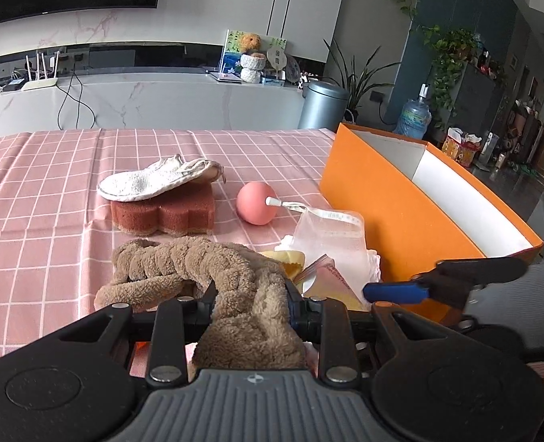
Query: How far do you reckon point (489,249) is from point (267,164)?
A. 60.5 centimetres
B. 91.3 centimetres
C. 40.0 centimetres
Result: C
Query: In terms of distance to the camera, which is greater: point (489,249) or point (423,69)?
A. point (423,69)
B. point (489,249)
Result: A
Query: What distance is point (470,246) from the camera at?
A. 22.6 centimetres
B. 43.6 centimetres
Result: A
